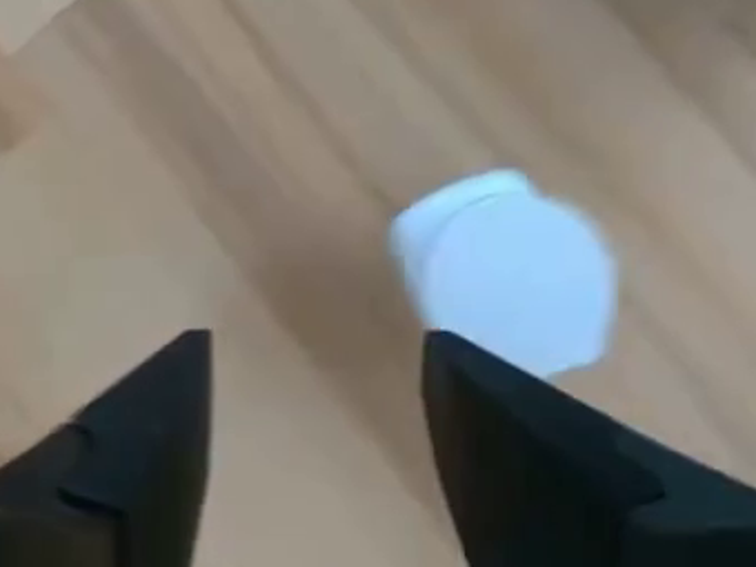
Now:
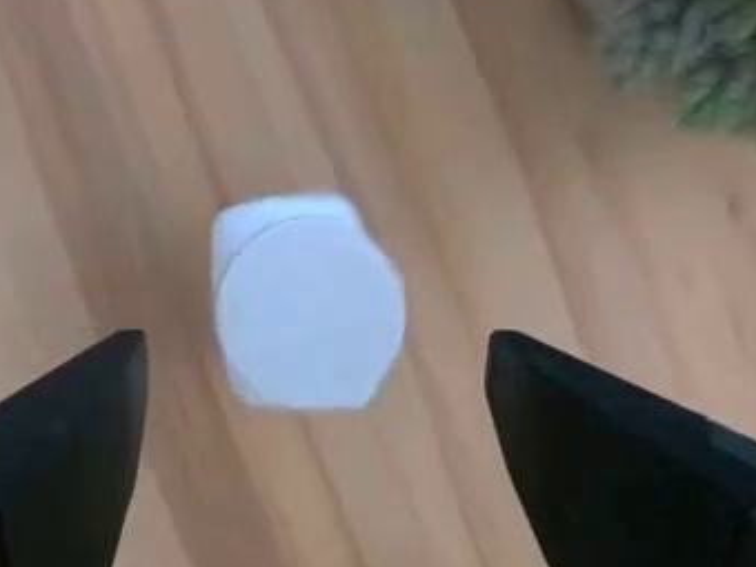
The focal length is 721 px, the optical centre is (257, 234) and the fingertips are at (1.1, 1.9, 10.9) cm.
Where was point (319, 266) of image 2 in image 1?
[508, 241]
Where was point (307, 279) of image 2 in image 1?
[502, 254]
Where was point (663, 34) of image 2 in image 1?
out of view
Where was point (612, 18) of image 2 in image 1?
out of view
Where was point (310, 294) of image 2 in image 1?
[509, 268]
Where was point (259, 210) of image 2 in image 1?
[430, 207]
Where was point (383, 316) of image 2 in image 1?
[584, 269]
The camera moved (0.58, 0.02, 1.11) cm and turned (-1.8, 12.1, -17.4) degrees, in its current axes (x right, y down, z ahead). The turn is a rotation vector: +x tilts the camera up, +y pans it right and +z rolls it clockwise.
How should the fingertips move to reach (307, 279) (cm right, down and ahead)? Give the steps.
Same point in image 1: (502, 254)
Lens distortion: small
Corrected for the turn = (502, 254) rotated by (1.8, -12.1, 17.4) degrees = (330, 278)
Disparity in x = 330 − 307 = 23 px
Pixels from centre = 330 − 257 = 73 px
Depth = (focal length × move right − pixels from centre × move ahead) / disparity = (721 × 0.58 − 73 × 1.11) / 23 = (418.18 − 81.03) / 23 = 337.15 / 23 = 14.7 cm
Right of the camera = (x − centre x) × depth / focal length = (307 − 257) × 14.7 / 721 = 1.0 cm
Down from the camera = (y − centre y) × depth / focal length = (279 − 234) × 14.7 / 721 = 0.9 cm
From the fingertips = (right, down, depth) − fingertips = (1.0, 0.9, 14.7) − (1.1, 1.9, 10.9) = (-0.1, -1.0, 3.8) cm
Between the fingers? no
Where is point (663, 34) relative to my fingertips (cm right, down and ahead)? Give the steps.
Same point in image 1: out of view, so can't triangulate
Depth by eye ≈ 16.0 cm
Right of the camera = (x − centre x) × depth / focal length = (663 − 257) × 16.0 / 721 = 9.0 cm
Down from the camera = (y − centre y) × depth / focal length = (34 − 234) × 16.0 / 721 = -4.4 cm
From the fingertips = (right, down, depth) − fingertips = (9.0, -4.4, 16.0) − (1.1, 1.9, 10.9) = (7.9, -6.3, 5.1) cm
Between the fingers? no
